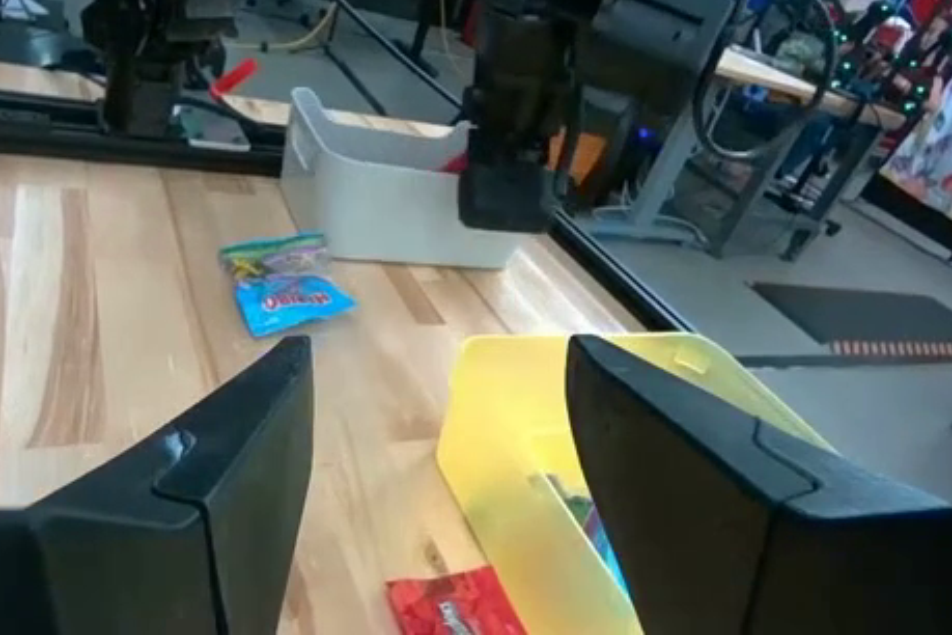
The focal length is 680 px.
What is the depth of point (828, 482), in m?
0.064
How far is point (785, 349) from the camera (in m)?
2.534
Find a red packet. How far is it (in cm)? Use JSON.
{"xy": [455, 604], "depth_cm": 27.3}
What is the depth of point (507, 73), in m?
0.397
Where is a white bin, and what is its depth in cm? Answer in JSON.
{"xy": [368, 189], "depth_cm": 45.4}
